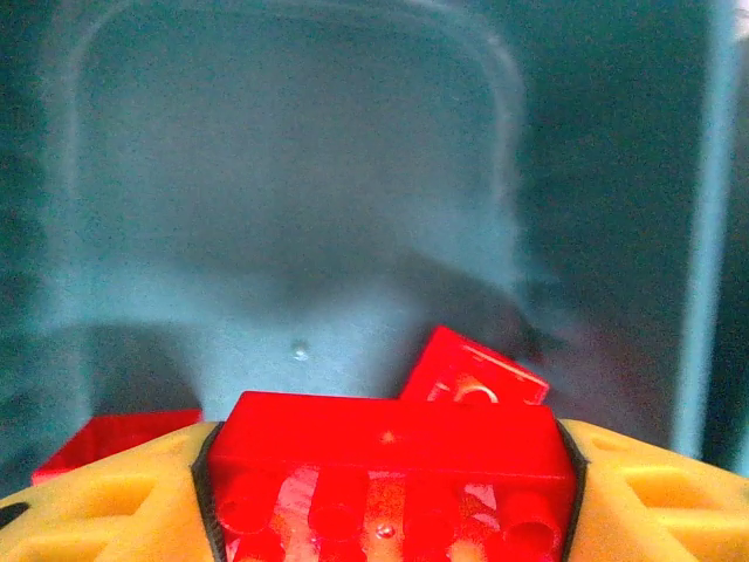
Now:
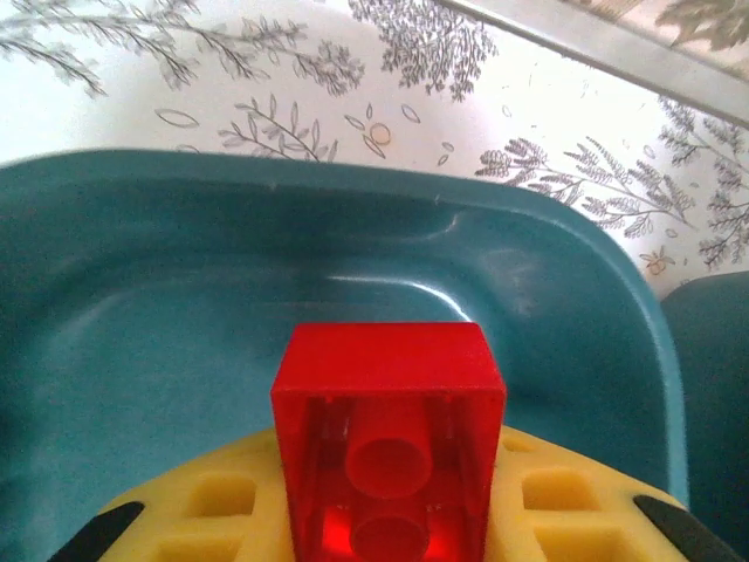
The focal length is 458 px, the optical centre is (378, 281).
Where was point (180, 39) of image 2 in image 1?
out of view
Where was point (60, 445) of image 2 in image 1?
[53, 139]
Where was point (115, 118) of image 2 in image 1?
out of view
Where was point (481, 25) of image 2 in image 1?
out of view
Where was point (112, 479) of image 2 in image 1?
[108, 185]
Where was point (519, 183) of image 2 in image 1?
out of view
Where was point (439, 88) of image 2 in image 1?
out of view
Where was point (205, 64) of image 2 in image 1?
out of view
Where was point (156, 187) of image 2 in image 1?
out of view
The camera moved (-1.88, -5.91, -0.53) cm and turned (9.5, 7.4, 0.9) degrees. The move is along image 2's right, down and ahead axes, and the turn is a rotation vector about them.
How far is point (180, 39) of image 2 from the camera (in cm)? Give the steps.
In image 1: out of view, so can't triangulate
Estimated depth ≈ 13.9 cm
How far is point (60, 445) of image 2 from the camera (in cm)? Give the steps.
In image 1: (53, 139)
Lens distortion: small
Without the rotation = (53, 139) rotated by (-9.5, -7.4, -0.9) degrees = (-32, 214)
Shift in y = 214 − 445 = -231 px
Pixels from centre = 214 − 281 = -67 px
Depth = (focal length × move down − pixels from centre × move ahead) / shift = (458 × (-5.91) − (-67) × (-0.53)) / (-231) = (-2706.78 − 35.51) / (-231) = -2742.29 / (-231) = 11.9 cm
